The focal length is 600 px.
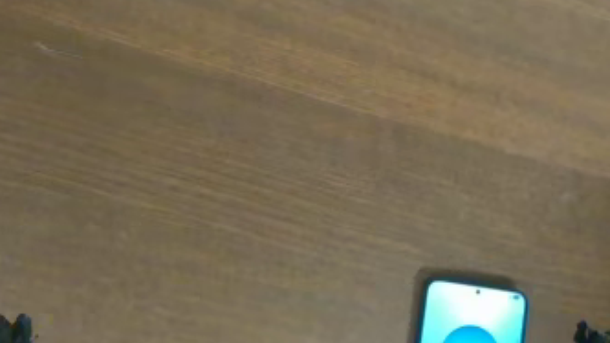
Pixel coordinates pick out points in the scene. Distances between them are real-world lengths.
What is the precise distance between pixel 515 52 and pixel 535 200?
4.45 inches

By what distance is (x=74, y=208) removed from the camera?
0.383m

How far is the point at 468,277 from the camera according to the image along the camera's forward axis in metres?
0.424

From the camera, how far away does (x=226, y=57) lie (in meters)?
0.408

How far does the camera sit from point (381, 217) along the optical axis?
0.417 m

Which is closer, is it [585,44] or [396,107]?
[396,107]

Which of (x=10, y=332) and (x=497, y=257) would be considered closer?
(x=10, y=332)

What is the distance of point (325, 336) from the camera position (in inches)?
15.86

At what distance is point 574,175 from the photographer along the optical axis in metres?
0.444

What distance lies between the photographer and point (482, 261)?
0.426 m

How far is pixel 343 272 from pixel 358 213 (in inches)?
1.62

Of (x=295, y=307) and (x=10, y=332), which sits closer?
(x=10, y=332)

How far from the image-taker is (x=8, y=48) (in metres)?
0.385

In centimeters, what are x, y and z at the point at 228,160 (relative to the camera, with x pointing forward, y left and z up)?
(40.3, 5.1, 0.8)

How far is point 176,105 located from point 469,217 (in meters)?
0.220

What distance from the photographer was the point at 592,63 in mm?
456

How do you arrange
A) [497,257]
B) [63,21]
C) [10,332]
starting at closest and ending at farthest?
[10,332]
[63,21]
[497,257]

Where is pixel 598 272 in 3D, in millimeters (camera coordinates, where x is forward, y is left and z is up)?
(441, -219, -75)

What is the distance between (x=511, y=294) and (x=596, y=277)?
75 millimetres

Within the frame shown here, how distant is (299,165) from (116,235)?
0.128 m

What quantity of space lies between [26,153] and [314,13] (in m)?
0.213

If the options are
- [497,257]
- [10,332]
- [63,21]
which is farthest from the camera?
[497,257]

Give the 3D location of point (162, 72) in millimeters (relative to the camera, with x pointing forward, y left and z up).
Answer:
(400, 96, 67)
